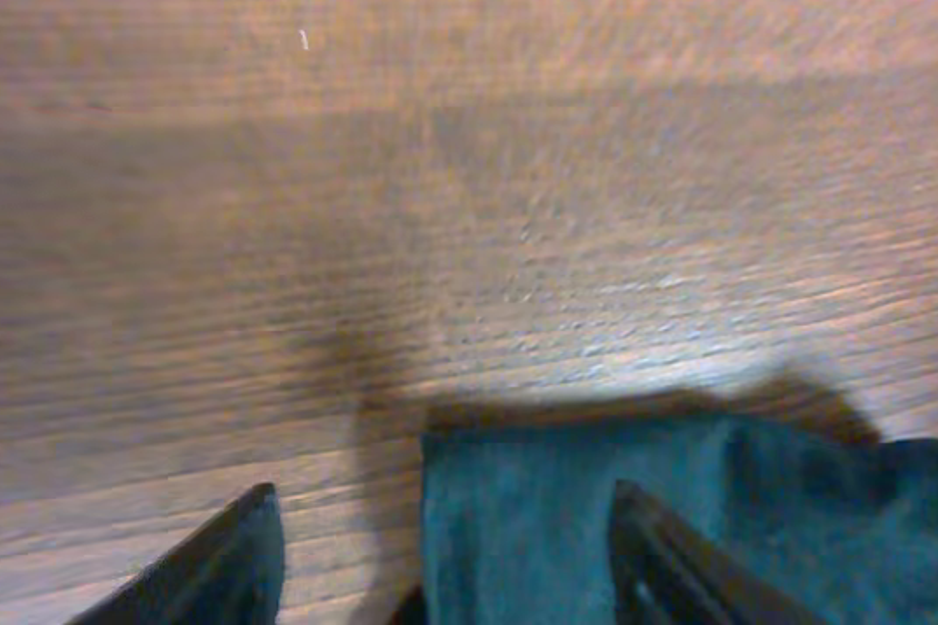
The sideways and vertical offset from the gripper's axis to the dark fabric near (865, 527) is 0.093 meters right and 0.025 meters down.
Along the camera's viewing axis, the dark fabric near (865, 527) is 0.124 meters out.
